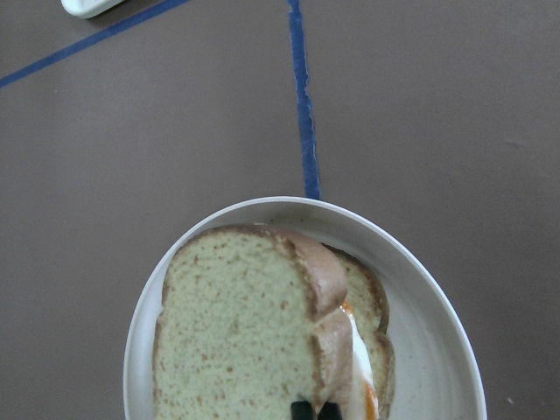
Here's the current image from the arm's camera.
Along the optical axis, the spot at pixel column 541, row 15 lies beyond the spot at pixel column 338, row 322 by 5.8 centimeters.
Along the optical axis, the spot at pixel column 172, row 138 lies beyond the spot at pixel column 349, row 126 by 5.7 centimeters.
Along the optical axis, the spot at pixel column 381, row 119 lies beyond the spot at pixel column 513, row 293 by 3.9 centimeters.
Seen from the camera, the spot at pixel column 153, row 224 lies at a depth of 29.2 centimeters.
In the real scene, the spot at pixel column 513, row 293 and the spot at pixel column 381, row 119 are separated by 11.2 centimeters, point to point.
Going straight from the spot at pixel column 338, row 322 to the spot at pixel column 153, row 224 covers 18.8 centimeters.
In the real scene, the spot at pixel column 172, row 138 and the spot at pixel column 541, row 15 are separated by 23.4 centimeters, point to point.
